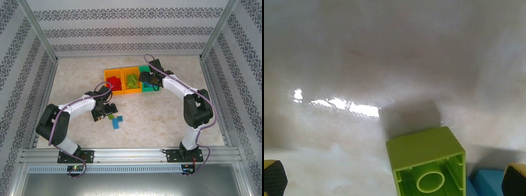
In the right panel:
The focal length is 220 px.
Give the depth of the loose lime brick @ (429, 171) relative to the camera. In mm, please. Around 100 millimeters.
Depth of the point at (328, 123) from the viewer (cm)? Around 10.2 centimeters.
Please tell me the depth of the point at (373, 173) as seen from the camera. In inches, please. Around 4.8 inches.
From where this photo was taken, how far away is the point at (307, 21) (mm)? Around 81 millimeters.
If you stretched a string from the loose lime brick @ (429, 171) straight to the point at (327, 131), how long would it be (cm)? Around 5.0 centimeters.
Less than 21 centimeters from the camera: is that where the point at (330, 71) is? Yep.
